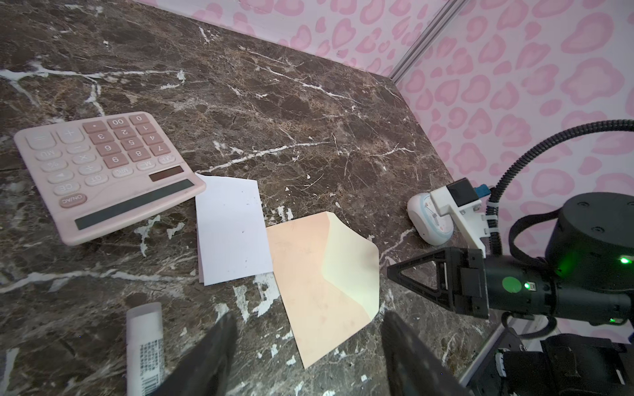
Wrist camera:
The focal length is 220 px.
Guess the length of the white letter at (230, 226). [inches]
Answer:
4.9 inches
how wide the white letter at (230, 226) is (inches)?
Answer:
3.3 inches
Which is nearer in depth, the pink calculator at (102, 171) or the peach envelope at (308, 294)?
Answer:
the pink calculator
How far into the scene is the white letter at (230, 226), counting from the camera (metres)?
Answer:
0.272 metres
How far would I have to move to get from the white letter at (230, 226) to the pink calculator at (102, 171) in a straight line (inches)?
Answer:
5.3 inches
